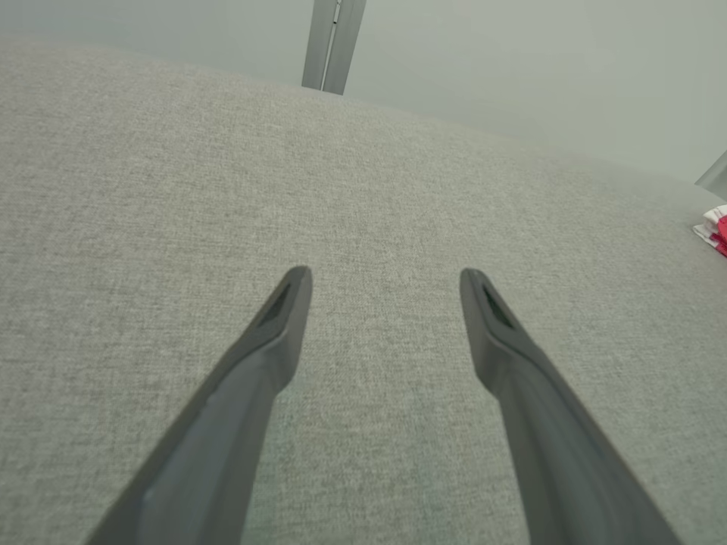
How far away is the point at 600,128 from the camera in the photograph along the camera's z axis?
2.455 feet

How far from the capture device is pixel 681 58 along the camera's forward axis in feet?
2.145

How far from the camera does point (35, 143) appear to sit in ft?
0.581

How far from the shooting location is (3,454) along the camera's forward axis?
0.326 feet

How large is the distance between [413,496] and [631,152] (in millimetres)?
970

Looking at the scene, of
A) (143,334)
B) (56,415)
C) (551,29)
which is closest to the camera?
(56,415)

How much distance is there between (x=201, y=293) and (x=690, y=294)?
316mm

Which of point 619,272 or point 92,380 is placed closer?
point 92,380

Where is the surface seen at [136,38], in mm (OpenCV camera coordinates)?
(-338, -348, 531)

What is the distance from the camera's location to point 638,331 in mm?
205

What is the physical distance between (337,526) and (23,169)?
199 millimetres

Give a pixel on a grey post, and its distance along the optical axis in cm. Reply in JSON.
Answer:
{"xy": [332, 45], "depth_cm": 57.5}

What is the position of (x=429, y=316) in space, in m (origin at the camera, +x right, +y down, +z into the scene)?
(0.031, 0.020, 0.170)

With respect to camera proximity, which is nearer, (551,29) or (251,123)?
(251,123)

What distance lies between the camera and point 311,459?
0.395ft

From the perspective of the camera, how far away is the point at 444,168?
274 millimetres

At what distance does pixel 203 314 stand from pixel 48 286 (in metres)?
0.055

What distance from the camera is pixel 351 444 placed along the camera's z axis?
0.127m
